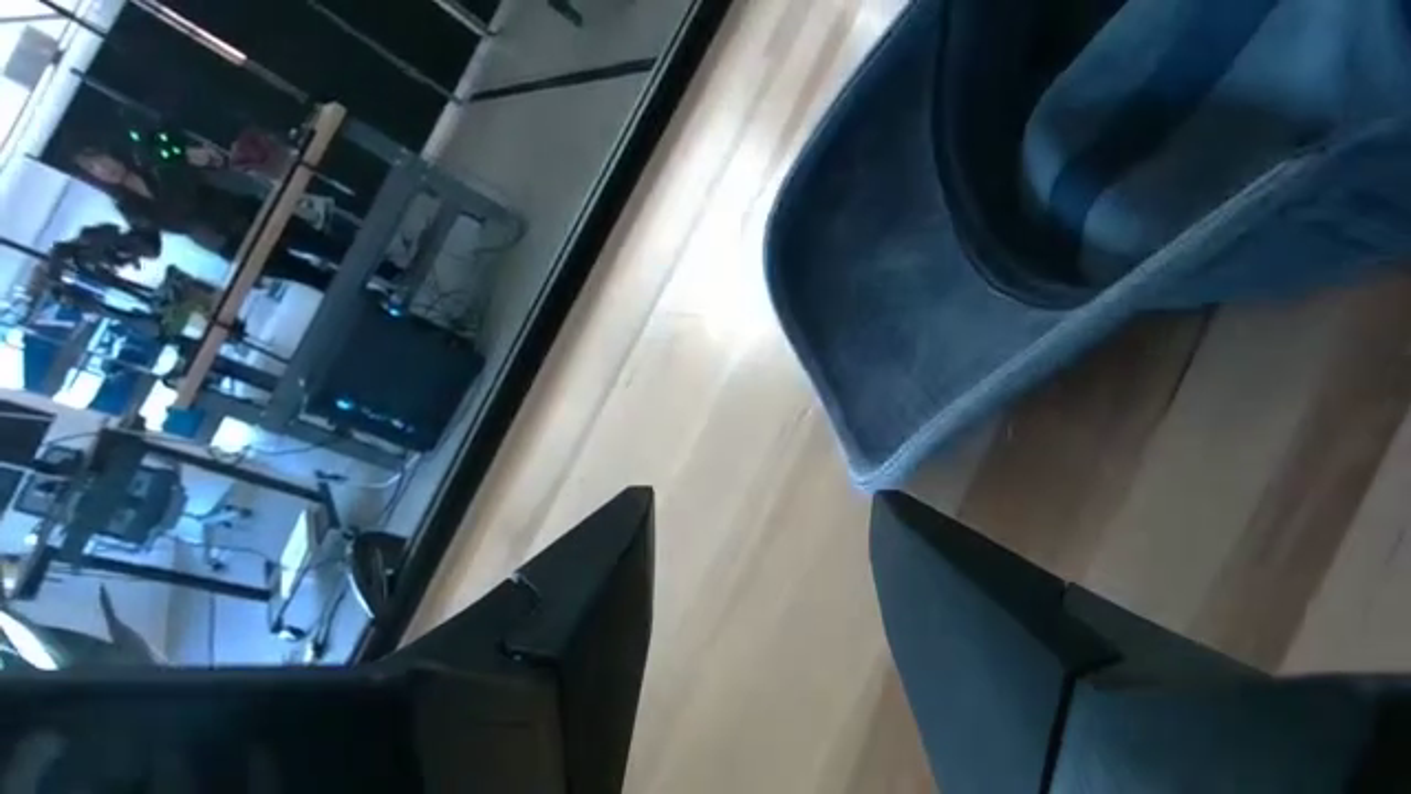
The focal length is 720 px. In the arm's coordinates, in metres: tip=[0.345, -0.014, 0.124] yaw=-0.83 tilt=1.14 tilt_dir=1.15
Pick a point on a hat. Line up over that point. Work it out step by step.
Hat: pixel (1085, 162)
Spot straight below the gripper: (1076, 701)
Offset right in the image ≈ 0.058 m
Offset up in the image ≈ 0.145 m
Image right, in the arm's axes = (cos(yaw), sin(yaw)) = (cos(-0.83), sin(-0.83)) = (0.675, -0.738)
Image up, in the arm's axes = (-sin(yaw), cos(yaw)) = (0.738, 0.675)
Move = offset right × image right + offset up × image up = 0.058 × (0.675, -0.738) + 0.145 × (0.738, 0.675) = (0.146, 0.055) m
Target = tip + move = (0.345, -0.014) + (0.146, 0.055) = (0.491, 0.041) m
Distance to move = √(0.146² + 0.055²) = 0.156 m
Already lined up (within 0.02 m)? 0.156 ≥ 0.02, so no
